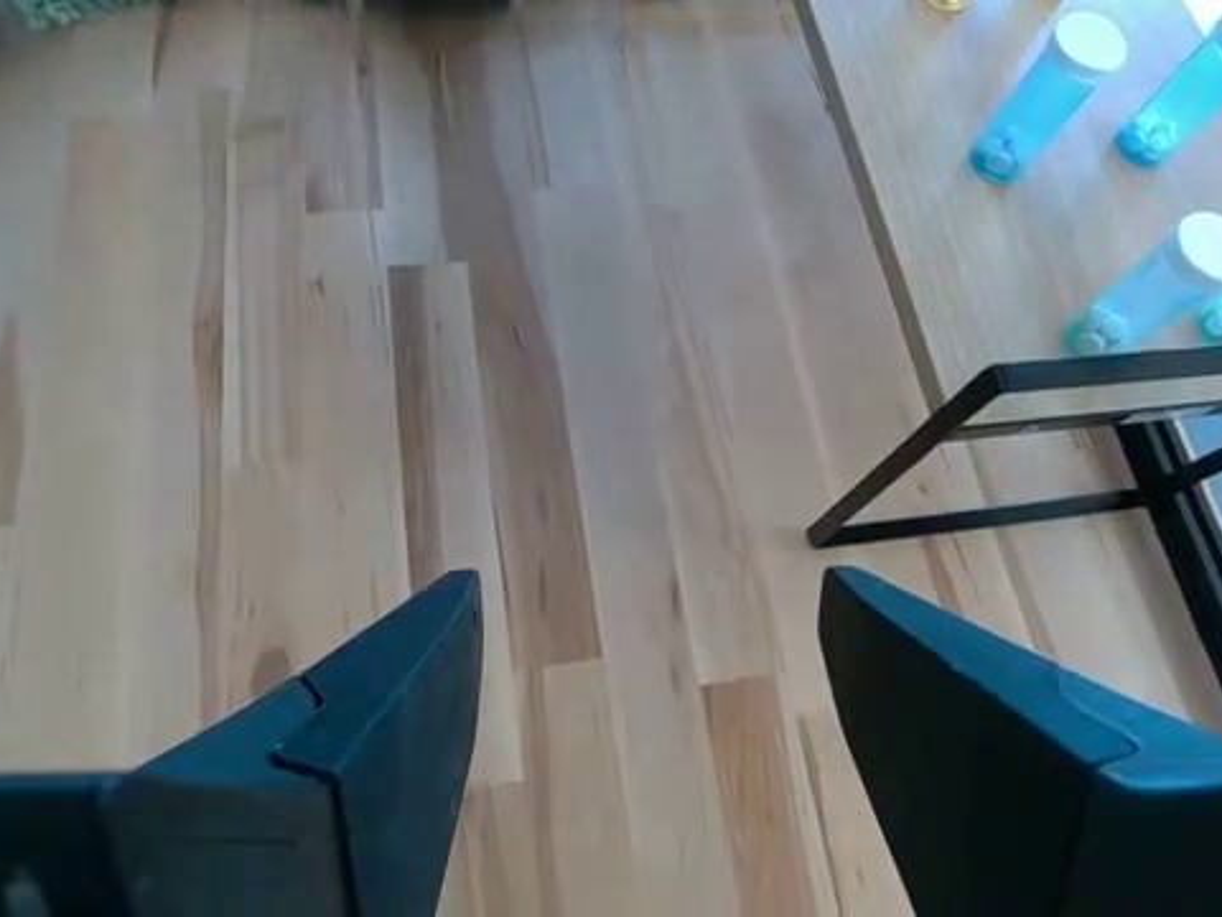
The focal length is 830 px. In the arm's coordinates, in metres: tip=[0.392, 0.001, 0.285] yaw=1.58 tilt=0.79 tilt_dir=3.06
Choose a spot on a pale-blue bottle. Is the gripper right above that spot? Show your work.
Pale-blue bottle: at (1213, 64)
Spot straight below the gripper: (550, 765)
Offset right in the image ≈ 0.235 m
Offset up in the image ≈ 0.239 m
Image right, in the arm's axes = (cos(yaw), sin(yaw)) = (cos(1.58), sin(1.58)) = (-0.009, 1.000)
Image up, in the arm's axes = (-sin(yaw), cos(yaw)) = (-1.000, -0.009)
Move = offset right * image right + offset up * image up = 0.235 * (-0.009, 1.000) + 0.239 * (-1.000, -0.009) = (-0.241, 0.233) m
Target = tip + move = (0.392, 0.001) + (-0.241, 0.233) = (0.151, 0.234) m
Distance to move = sqrt((-0.241)^2 + 0.233^2) = 0.335 m
Lined up (within 0.02 m)? 0.335 >= 0.02, so no
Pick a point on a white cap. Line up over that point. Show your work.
White cap: at (1088, 49)
Spot straight below the gripper: (550, 765)
Offset right in the image ≈ 0.171 m
Offset up in the image ≈ 0.222 m
Image right, in the arm's axes = (cos(yaw), sin(yaw)) = (cos(1.58), sin(1.58)) = (-0.009, 1.000)
Image up, in the arm's axes = (-sin(yaw), cos(yaw)) = (-1.000, -0.009)
Move = offset right * image right + offset up * image up = 0.171 * (-0.009, 1.000) + 0.222 * (-1.000, -0.009) = (-0.224, 0.169) m
Target = tip + move = (0.392, 0.001) + (-0.224, 0.169) = (0.168, 0.170) m
Distance to move = sqrt((-0.224)^2 + 0.169^2) = 0.281 m
Already lined up (within 0.02 m)? 0.281 >= 0.02, so no
